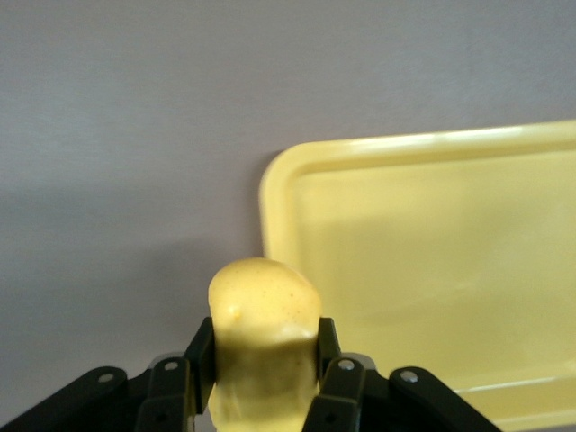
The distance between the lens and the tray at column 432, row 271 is two hundred seventy-seven millimetres.
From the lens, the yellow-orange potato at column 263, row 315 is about one hundred thirty-six millimetres away.
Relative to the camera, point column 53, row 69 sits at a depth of two hundred twenty-five millimetres.
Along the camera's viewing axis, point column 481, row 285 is two hundred eighty-three millimetres out.
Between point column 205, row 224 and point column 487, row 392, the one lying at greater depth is point column 487, row 392.
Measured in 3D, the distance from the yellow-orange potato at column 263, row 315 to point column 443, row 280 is one hundred ninety-six millimetres.
